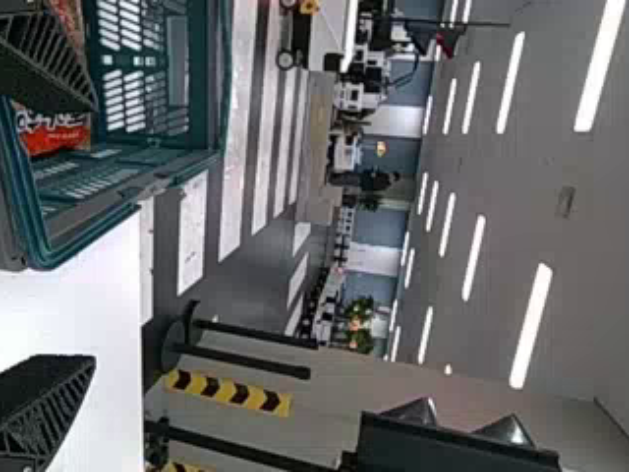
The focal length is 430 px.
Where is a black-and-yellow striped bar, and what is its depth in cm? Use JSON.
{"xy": [223, 390], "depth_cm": 257.8}
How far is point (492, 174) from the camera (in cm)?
583.0
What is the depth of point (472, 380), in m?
2.903
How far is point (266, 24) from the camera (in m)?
3.696
